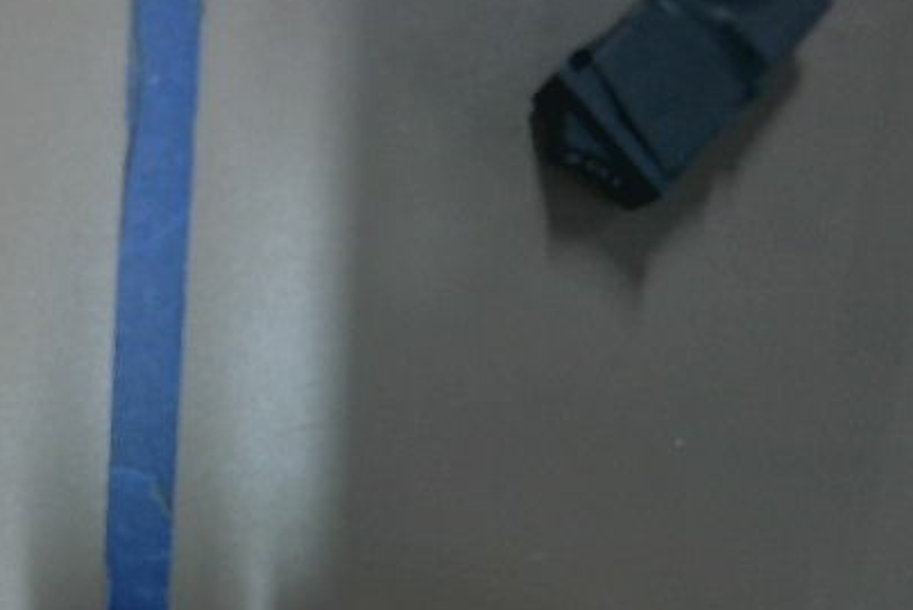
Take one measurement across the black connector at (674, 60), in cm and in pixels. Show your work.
Actual span ≈ 1.9 cm
Edges: (628, 13), (732, 118)
Span in the image = √((732 − 628)² + (118 − 13)²) = 148 px
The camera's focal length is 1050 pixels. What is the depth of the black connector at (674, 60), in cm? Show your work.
Depth = focal length × actual span / span in the image = 1050 × 1.9 / 148 = 13.5 cm
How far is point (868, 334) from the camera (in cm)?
15.5
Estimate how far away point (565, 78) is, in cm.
13.3
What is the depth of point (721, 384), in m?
0.156
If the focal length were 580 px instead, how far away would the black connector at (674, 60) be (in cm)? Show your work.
Depth = focal length × actual span / span in the image = 580 × 1.9 / 148 = 7.4 cm
